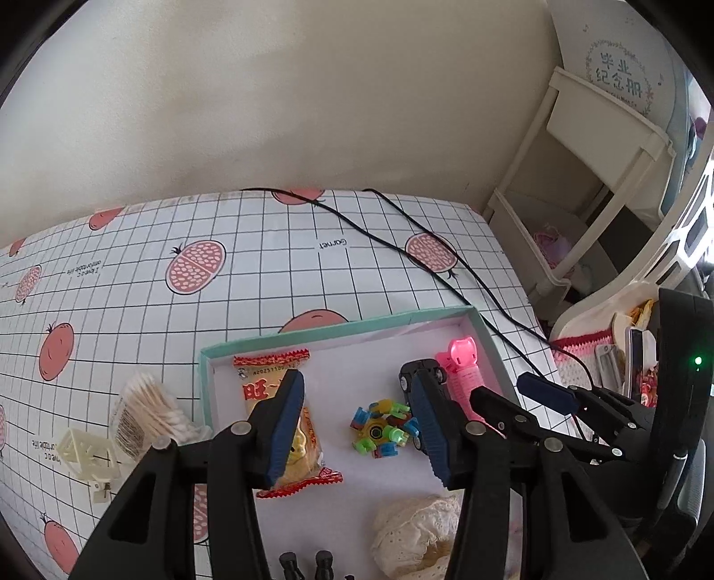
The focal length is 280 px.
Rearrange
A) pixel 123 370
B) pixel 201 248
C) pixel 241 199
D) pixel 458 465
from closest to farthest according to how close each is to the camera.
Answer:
pixel 458 465 → pixel 123 370 → pixel 201 248 → pixel 241 199

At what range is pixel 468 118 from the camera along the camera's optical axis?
0.32 metres

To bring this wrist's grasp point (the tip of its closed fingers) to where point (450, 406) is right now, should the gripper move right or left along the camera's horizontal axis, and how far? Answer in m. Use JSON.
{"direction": "right", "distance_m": 0.034}

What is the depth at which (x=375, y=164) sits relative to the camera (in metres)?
0.39

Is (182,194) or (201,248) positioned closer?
(201,248)

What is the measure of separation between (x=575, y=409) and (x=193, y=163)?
1.727 feet

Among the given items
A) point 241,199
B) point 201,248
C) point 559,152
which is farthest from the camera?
point 559,152

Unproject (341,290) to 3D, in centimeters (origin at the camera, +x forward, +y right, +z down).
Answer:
(25.4, -1.2, -1.5)

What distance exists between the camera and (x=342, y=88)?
0.907ft

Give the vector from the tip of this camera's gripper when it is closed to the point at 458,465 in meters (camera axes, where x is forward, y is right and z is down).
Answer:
(-0.065, 0.030, 0.011)

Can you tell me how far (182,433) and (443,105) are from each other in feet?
1.55

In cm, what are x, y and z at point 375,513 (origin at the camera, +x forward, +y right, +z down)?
(15.4, 1.5, 14.7)

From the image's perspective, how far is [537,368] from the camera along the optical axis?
0.24 m

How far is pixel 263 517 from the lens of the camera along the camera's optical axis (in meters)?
0.14

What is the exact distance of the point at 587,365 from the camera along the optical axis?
267 millimetres

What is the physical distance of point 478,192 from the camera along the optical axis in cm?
44.8

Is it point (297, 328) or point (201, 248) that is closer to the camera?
point (297, 328)

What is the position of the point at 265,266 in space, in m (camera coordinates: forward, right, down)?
(0.254, -0.086, -0.039)

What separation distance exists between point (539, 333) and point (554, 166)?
0.35 meters

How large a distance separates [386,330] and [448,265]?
0.13 meters

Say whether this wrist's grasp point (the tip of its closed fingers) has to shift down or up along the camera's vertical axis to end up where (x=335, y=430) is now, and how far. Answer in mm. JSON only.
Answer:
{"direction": "down", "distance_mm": 55}

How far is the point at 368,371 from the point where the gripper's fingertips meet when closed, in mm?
84

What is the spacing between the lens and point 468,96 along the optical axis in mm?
287

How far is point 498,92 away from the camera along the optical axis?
0.896ft

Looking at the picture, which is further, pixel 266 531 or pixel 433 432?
pixel 266 531

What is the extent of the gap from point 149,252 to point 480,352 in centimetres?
35.7

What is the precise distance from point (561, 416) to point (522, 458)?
0.24m
